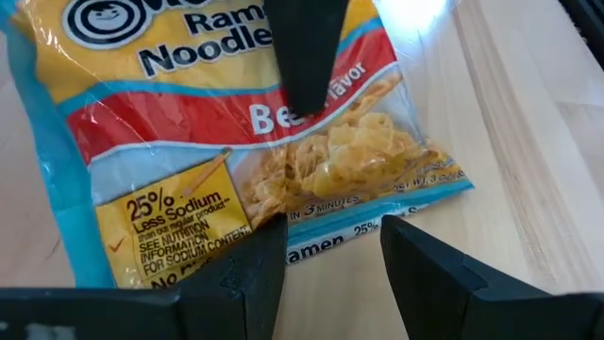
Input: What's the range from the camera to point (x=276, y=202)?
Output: ~3.8 inches.
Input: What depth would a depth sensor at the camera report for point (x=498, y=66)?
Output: ~7.3 inches.
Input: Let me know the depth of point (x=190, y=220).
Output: ~3.4 inches.
